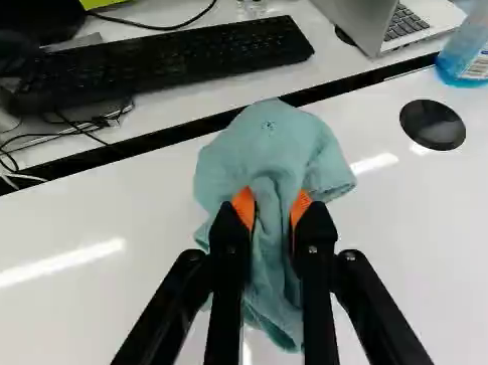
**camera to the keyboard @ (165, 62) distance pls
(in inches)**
14.0

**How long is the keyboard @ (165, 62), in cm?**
43.4

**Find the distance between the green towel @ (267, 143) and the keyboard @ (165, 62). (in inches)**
11.6

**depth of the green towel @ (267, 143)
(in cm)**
14.0

